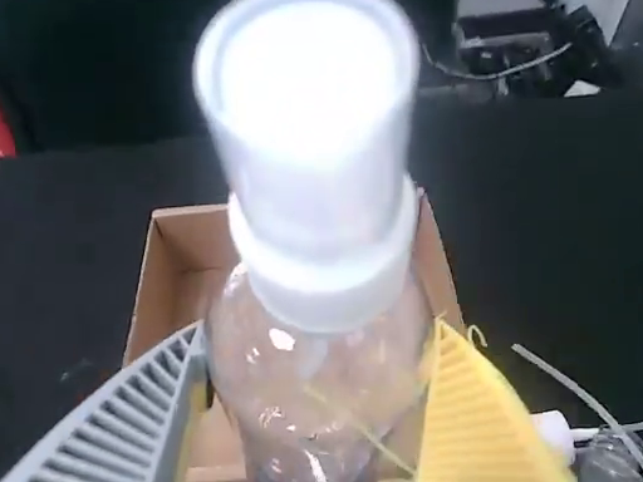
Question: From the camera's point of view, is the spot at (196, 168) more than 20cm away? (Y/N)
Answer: Y

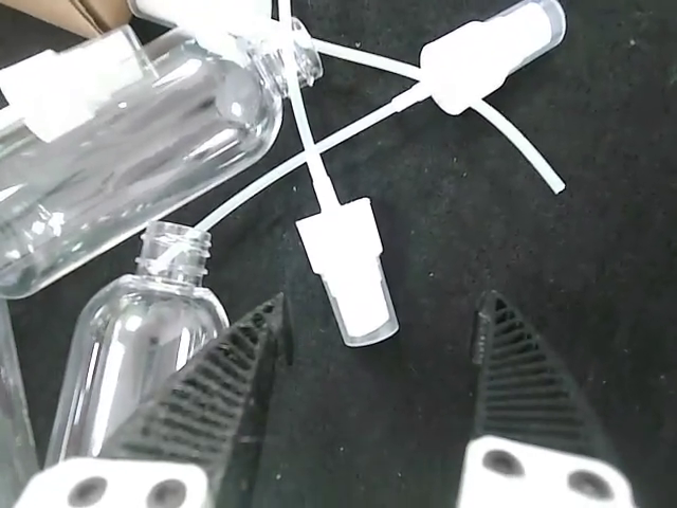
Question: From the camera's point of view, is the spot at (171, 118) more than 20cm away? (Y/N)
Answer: N

